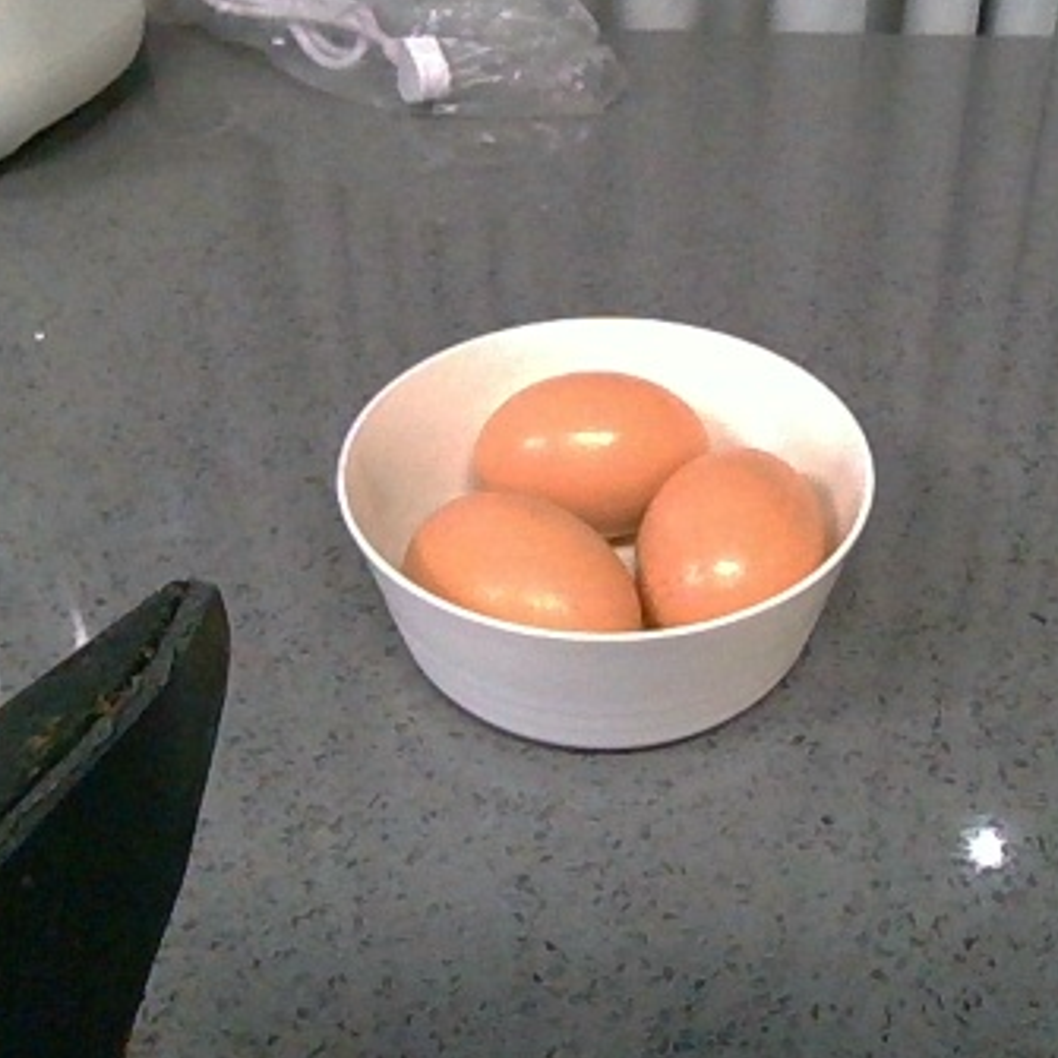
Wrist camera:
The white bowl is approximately 4.3 in in width.
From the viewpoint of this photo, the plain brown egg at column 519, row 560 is 10.2 in away.
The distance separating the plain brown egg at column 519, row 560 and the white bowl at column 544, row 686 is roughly 1.0 in.
